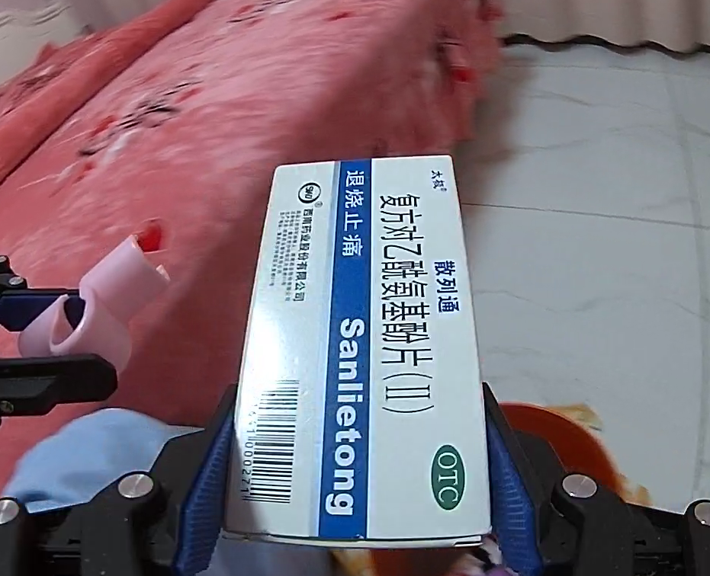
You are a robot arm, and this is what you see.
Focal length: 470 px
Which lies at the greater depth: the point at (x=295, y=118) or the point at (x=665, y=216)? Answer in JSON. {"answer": "point at (x=665, y=216)"}
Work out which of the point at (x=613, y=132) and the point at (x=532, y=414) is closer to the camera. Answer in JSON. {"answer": "point at (x=532, y=414)"}
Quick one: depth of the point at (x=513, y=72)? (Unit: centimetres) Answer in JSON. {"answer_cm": 146.7}
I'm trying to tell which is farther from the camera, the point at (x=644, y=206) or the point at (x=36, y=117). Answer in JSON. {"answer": "point at (x=36, y=117)"}
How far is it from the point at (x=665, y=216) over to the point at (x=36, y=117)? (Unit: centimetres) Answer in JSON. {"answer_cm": 165.6}
